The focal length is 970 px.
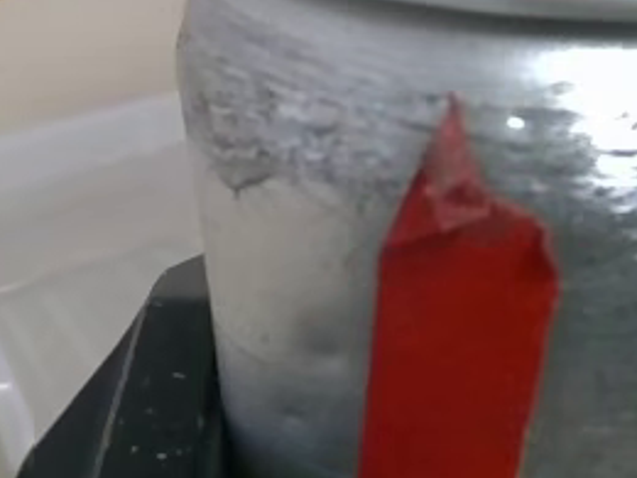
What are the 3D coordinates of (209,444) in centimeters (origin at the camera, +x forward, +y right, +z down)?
(6.7, -0.7, 1.4)

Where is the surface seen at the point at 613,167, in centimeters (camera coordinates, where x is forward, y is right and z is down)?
(5.4, 1.7, -0.4)

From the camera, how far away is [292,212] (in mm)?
59

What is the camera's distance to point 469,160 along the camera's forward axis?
0.179ft

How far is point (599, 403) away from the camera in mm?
58

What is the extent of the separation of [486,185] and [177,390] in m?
0.029

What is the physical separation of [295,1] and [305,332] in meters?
0.020

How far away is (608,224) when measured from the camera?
55 millimetres

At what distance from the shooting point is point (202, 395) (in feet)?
0.228

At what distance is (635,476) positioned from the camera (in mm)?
60

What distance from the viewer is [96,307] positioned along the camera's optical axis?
239mm

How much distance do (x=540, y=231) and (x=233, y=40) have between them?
0.023m

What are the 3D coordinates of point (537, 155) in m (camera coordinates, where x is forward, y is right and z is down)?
(0.054, 0.012, -0.005)

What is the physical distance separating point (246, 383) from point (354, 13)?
26 mm

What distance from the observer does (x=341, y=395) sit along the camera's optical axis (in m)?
0.061

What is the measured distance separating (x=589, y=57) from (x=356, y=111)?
1.4 centimetres

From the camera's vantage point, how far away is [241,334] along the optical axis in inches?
2.54
